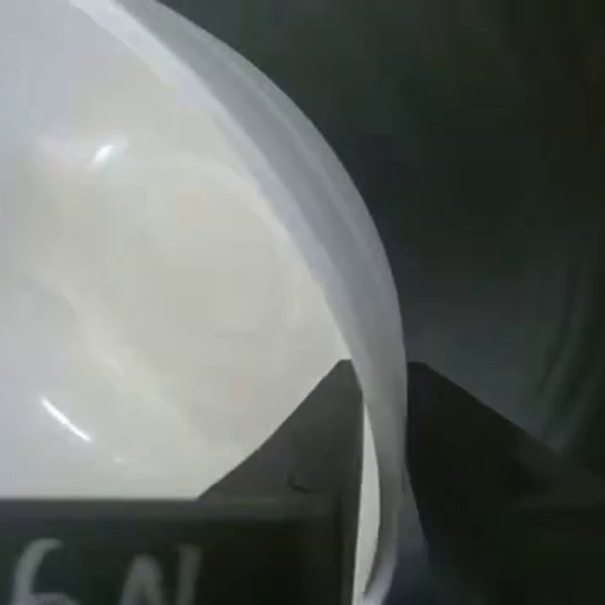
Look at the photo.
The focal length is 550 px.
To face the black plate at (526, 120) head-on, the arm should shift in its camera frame up.
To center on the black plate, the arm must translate right.
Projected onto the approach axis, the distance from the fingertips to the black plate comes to 0.03 metres.
